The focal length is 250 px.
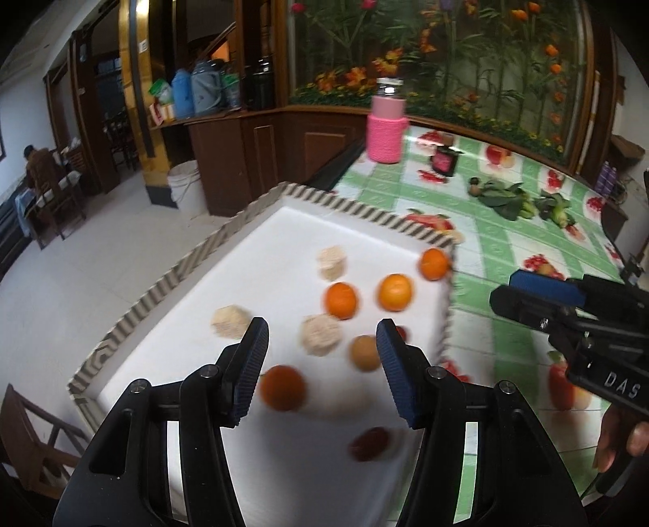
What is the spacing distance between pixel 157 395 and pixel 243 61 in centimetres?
161.9

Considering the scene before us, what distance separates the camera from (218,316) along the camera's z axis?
175 millimetres

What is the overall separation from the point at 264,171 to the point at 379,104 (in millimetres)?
1175

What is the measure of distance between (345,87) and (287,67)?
1.150 feet

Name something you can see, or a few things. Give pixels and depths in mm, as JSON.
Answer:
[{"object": "oranges", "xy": [342, 301], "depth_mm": 200}, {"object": "tray", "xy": [162, 284], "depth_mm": 179}]

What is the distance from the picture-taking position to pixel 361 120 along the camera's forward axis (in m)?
1.159

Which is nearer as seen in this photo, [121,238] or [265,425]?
[265,425]

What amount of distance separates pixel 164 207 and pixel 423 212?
86.48 inches

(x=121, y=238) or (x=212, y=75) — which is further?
(x=121, y=238)

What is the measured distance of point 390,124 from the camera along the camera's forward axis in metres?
0.428

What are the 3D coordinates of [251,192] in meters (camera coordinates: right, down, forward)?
(-0.449, -0.464, 1.507)

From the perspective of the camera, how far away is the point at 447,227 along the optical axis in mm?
329

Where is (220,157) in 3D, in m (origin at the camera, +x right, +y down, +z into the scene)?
(-0.623, -0.667, 1.356)

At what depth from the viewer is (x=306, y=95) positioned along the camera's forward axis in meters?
1.184

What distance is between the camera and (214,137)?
126.3 centimetres

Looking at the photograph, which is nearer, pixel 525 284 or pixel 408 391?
pixel 408 391

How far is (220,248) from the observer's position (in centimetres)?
23.6

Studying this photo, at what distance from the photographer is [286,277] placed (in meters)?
0.240
